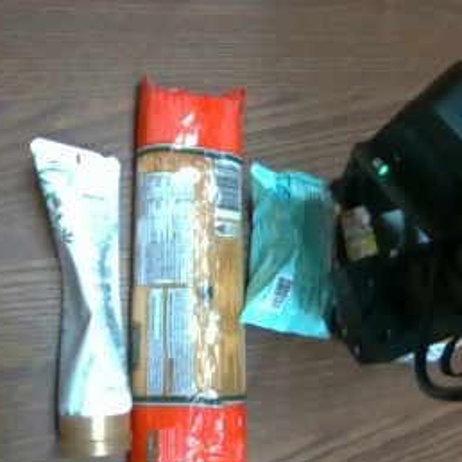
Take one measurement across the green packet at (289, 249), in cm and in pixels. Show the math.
Actual size: about 12.2 cm
Opposite edges: (284, 331), (295, 172)
Size in the image = sqrt((295 - 284)^2 + (331 - 172)^2) = 159 px
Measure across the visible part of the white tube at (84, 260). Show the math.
Actual size: about 21.1 cm
Opposite edges: (74, 147), (103, 454)
Size in the image = sqrt((103 - 74)^2 + (454 - 147)^2) = 308 px
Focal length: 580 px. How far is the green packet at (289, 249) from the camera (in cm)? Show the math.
Depth = focal length * actual size / size in the image = 580 * 12.2 / 159 = 44.5 cm
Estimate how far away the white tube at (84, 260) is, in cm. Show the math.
Depth = focal length * actual size / size in the image = 580 * 21.1 / 308 = 39.7 cm
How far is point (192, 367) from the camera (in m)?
0.40
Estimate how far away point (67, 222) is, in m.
0.38
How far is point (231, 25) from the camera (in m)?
0.49
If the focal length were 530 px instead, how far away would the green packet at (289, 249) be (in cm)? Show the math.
Depth = focal length * actual size / size in the image = 530 * 12.2 / 159 = 40.7 cm
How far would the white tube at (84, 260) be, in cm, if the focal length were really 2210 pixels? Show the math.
Depth = focal length * actual size / size in the image = 2210 * 21.1 / 308 = 151.4 cm
